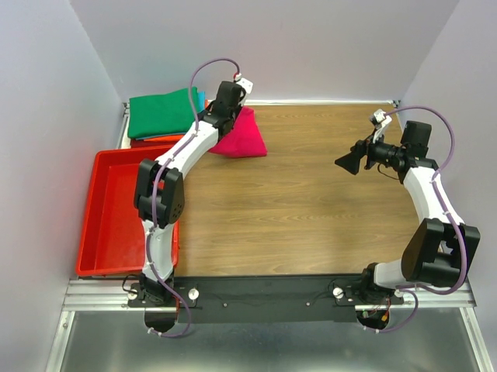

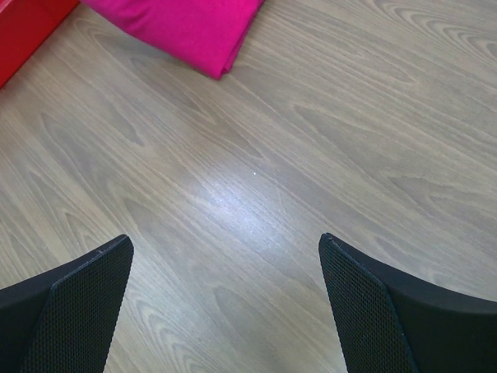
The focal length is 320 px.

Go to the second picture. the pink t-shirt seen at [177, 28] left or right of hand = left
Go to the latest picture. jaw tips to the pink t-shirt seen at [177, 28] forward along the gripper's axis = 336 mm
